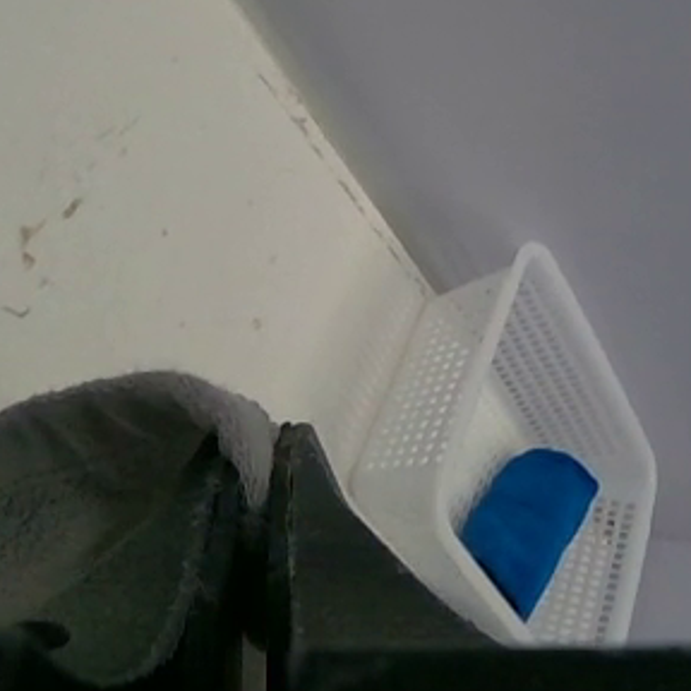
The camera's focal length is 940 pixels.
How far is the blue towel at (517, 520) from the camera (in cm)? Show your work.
Actual span ≈ 7.9 cm
Edge pixels: (482, 500), (565, 547)
Span in pixels = sqrt((565 - 482)^2 + (547 - 500)^2) = 95 px
Depth = focal length * actual span / span in pixels = 940 * 7.9 / 95 = 78.2 cm
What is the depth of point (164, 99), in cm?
57.3
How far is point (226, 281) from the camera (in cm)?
60.6
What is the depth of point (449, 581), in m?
0.684
